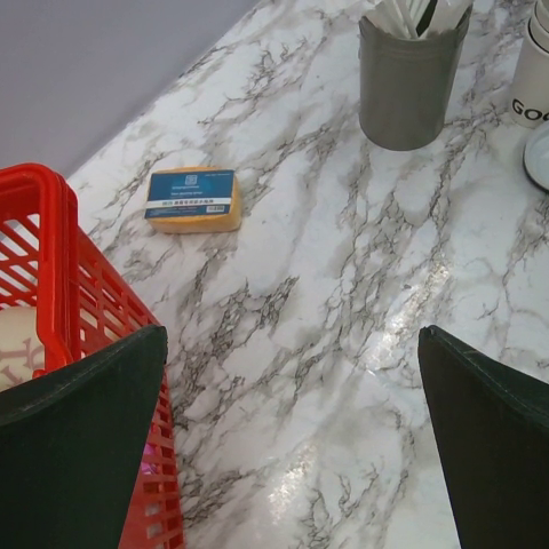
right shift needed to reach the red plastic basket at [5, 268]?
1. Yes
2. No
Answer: 2
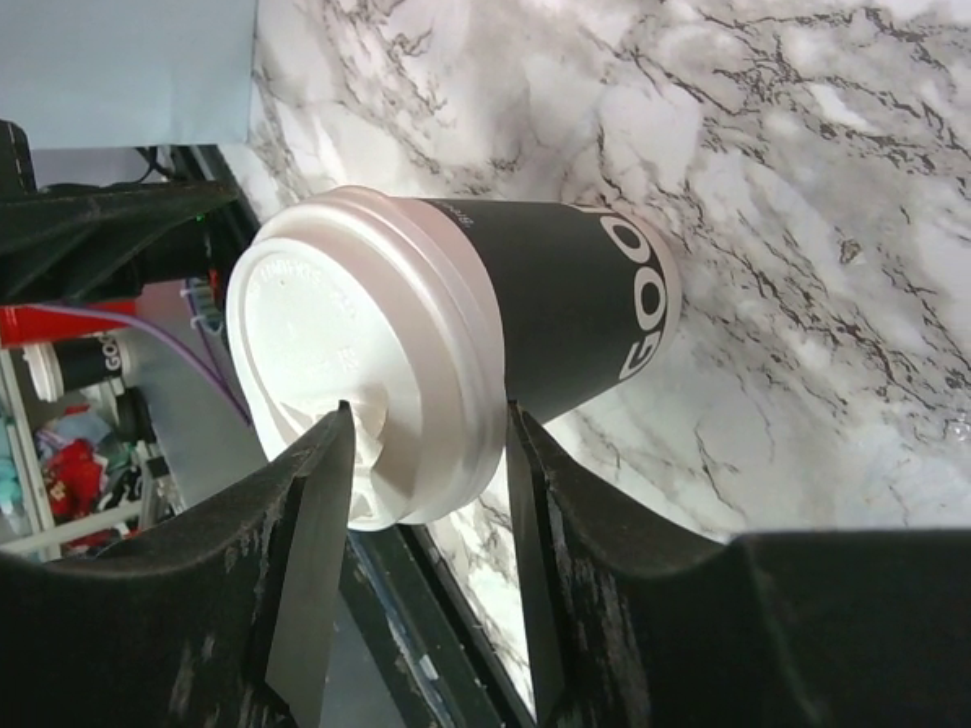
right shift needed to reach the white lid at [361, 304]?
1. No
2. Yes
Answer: 1
